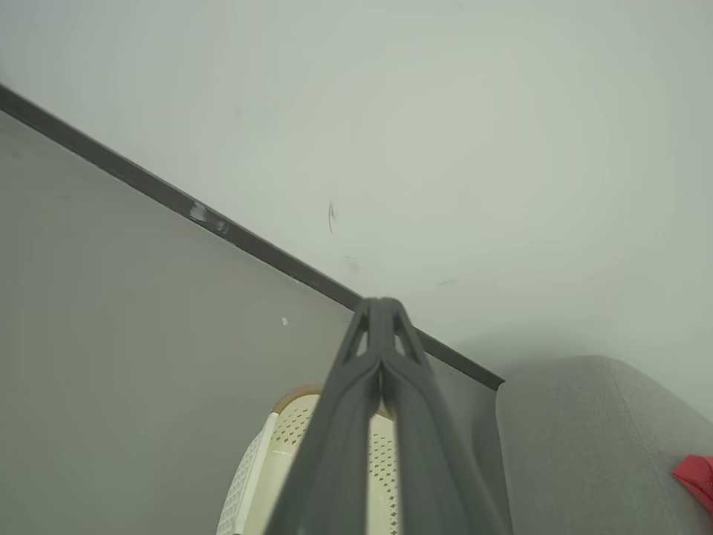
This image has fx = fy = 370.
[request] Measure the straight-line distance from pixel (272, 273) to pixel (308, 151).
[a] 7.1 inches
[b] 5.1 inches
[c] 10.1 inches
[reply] [c] 10.1 inches
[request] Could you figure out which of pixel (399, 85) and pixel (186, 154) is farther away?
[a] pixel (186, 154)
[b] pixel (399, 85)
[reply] [a] pixel (186, 154)
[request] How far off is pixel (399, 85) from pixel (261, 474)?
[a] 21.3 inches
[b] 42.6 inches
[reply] [a] 21.3 inches
